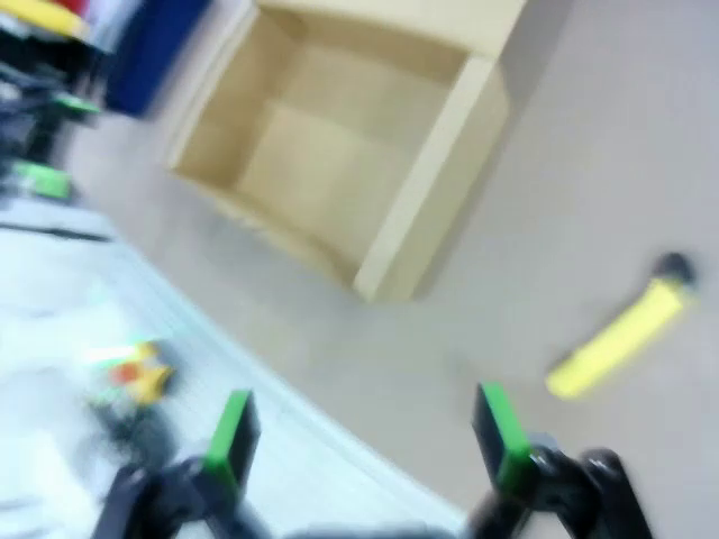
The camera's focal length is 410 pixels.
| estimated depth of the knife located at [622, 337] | 10 inches. |
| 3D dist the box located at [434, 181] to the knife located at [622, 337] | 7 inches. |
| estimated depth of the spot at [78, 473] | 29 inches. |
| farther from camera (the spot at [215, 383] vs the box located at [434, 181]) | The spot at [215, 383]. |
